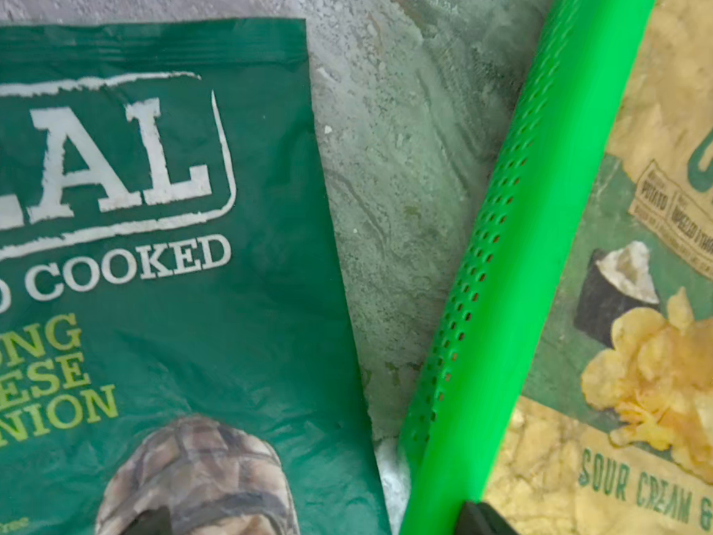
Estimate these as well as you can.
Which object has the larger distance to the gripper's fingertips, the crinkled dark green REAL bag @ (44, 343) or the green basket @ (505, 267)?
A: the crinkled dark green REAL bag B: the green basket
A
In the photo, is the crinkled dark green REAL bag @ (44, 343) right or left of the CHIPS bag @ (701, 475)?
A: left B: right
A
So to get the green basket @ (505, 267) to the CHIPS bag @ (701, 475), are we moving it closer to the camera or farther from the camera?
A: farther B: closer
A
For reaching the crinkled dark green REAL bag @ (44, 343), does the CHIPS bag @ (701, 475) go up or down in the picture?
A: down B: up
B
